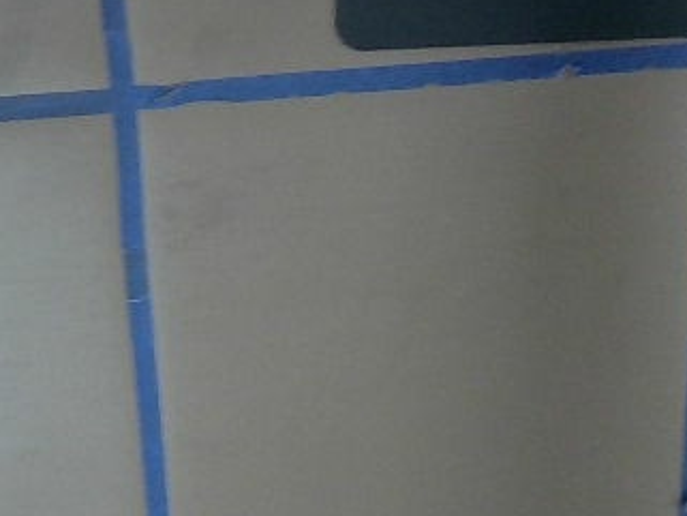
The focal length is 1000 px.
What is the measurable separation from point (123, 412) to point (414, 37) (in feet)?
0.653

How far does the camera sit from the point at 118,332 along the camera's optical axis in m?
0.415

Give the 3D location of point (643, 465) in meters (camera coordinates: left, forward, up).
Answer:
(-0.131, 0.462, -0.091)

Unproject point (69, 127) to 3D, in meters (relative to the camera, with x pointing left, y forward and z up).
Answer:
(0.109, 0.387, 0.052)

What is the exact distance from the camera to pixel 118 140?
1.284ft

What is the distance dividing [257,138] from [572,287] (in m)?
0.147

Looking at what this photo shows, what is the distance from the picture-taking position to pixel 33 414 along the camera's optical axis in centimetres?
42.1

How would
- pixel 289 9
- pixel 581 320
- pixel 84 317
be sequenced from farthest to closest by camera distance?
pixel 581 320 > pixel 84 317 > pixel 289 9

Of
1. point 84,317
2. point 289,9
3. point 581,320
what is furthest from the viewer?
point 581,320

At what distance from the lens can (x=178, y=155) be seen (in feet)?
1.300

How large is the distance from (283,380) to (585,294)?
13.2cm

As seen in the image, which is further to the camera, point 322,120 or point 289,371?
point 289,371

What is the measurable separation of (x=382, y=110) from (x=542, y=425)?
15.7 cm

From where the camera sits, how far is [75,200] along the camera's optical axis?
0.396 m

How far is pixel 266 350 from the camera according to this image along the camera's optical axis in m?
0.426

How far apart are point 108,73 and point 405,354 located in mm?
172

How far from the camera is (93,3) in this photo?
374 millimetres

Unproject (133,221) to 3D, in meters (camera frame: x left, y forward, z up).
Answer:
(0.086, 0.402, 0.015)

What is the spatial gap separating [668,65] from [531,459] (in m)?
0.177

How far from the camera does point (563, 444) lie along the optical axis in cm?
45.5

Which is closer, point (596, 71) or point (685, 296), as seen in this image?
point (596, 71)

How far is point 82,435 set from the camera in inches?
16.80
